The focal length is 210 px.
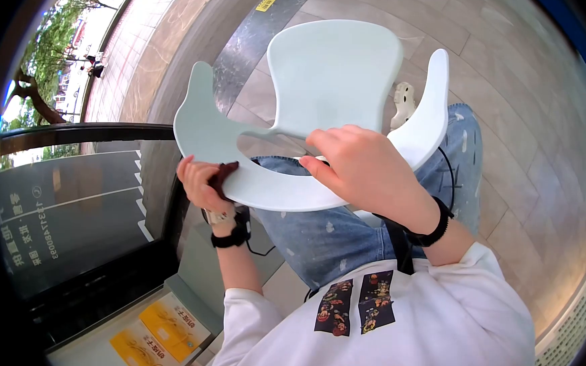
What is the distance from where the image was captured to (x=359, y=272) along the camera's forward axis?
0.373 m

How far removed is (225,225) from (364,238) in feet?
0.940

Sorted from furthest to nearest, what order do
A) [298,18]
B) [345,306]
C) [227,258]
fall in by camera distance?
[298,18]
[227,258]
[345,306]

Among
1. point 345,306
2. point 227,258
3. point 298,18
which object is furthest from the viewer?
point 298,18

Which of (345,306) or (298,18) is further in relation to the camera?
(298,18)

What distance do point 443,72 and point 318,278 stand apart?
483 millimetres

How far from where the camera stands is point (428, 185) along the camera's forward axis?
1.276ft

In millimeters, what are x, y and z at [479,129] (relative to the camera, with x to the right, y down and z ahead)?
(465, -142, 348)

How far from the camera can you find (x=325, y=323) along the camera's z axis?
22.5 centimetres

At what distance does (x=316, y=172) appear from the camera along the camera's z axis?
208mm

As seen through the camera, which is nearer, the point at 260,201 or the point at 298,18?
the point at 260,201

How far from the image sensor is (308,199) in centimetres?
24.5

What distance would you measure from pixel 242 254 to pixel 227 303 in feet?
0.348

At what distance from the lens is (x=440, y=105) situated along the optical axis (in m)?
0.203

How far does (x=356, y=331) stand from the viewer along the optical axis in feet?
0.703

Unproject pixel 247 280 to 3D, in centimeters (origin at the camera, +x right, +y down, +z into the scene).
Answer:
(-9.1, 18.8, 36.1)

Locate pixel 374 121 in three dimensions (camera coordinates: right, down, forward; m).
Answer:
(0.199, -0.152, 0.467)

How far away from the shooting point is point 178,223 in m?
1.512

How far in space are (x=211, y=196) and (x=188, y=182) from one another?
47 mm

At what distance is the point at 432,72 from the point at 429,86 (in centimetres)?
2.6

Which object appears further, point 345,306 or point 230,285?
point 230,285

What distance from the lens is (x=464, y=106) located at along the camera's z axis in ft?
1.281

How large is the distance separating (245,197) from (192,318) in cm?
101.3
